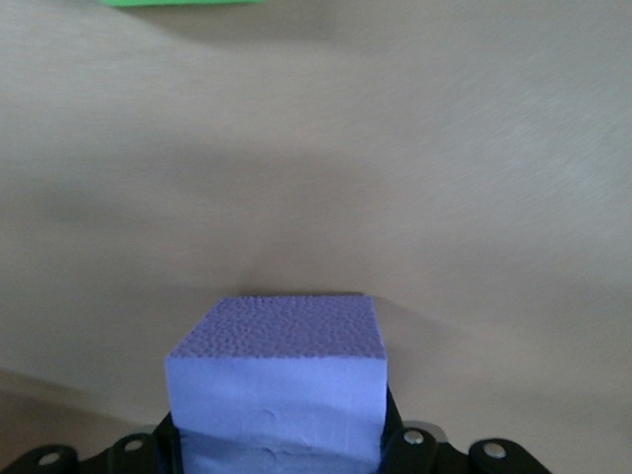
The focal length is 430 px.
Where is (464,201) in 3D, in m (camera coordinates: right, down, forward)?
(0.057, -0.014, 0.165)

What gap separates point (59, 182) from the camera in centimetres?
17.4

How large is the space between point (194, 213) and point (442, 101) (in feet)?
0.344

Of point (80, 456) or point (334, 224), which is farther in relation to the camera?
point (80, 456)

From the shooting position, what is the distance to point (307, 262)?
174mm

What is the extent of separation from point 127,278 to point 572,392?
19.1 cm

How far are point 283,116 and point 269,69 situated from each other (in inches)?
0.70

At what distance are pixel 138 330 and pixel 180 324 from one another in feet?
0.062

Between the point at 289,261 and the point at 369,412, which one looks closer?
the point at 369,412

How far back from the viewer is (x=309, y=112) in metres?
0.163

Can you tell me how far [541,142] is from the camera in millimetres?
159

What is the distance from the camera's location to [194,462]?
115 millimetres

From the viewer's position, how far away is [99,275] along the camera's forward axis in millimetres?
180

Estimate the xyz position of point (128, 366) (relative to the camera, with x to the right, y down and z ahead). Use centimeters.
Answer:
(-8.2, 5.7, 18.6)

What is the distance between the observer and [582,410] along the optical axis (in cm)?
17.6

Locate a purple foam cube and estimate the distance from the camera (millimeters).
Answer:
(276, 389), 110 millimeters

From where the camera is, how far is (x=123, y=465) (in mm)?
101

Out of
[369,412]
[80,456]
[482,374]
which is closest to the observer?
[369,412]
